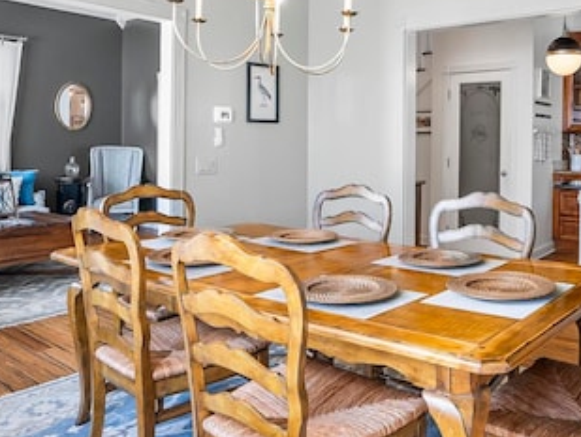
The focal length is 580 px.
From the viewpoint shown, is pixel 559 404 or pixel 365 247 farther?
pixel 365 247

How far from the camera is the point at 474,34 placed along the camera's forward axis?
568 cm

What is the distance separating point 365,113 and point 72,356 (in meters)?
2.49

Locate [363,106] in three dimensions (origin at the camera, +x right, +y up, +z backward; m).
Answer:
(0.58, 0.87, -4.44)

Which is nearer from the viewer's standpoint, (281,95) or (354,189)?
(354,189)

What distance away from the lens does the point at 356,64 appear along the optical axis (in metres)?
4.44

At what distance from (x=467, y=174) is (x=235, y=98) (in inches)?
110

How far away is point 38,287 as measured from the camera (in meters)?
5.31

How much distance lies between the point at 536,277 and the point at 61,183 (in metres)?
6.83

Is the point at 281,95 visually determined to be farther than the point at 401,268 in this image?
Yes

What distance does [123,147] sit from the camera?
8070 mm

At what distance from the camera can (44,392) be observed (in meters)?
3.14

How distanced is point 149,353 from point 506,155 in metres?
4.53

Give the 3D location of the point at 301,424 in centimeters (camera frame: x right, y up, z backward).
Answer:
(4, -46, -139)

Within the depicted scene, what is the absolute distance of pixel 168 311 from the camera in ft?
9.09

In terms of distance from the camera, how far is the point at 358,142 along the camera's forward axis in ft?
14.8

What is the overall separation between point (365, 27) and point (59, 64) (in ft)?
16.0

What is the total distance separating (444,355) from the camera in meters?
1.31

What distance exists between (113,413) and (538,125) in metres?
4.77

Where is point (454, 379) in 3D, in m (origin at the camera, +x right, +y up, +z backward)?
(0.38, -0.37, -1.35)

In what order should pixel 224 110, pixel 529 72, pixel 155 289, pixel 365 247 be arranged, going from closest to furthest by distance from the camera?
pixel 155 289 → pixel 365 247 → pixel 224 110 → pixel 529 72

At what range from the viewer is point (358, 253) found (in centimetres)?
245

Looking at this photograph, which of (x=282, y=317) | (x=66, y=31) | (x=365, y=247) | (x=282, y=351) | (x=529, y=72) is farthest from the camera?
(x=66, y=31)
